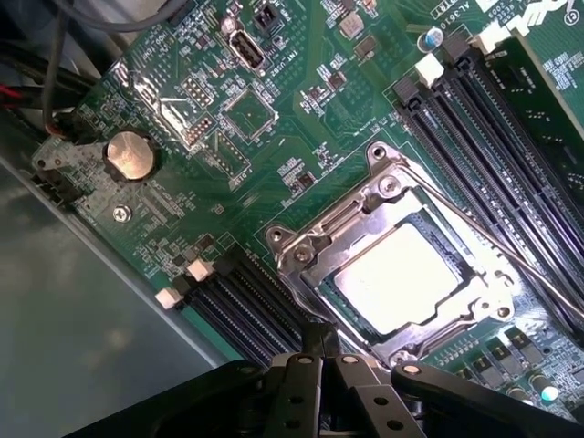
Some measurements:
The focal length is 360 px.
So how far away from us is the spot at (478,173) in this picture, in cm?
14.5
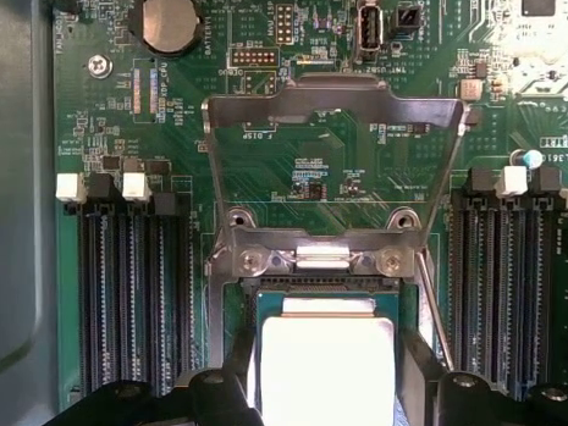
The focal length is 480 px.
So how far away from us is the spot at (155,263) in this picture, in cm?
16.3
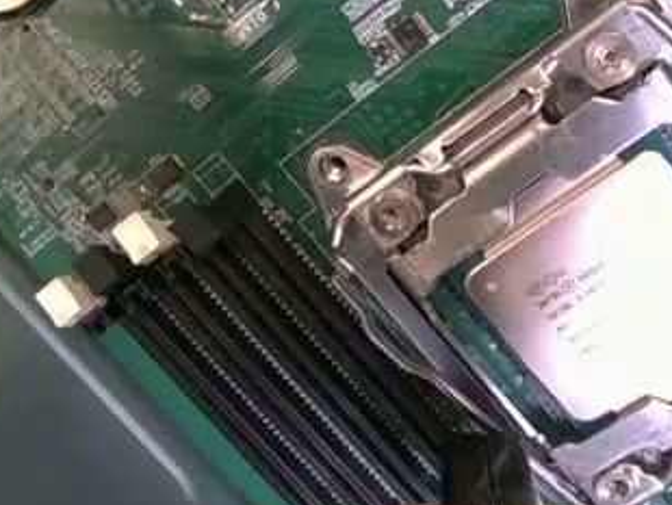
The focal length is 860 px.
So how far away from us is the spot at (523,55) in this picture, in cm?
14.4
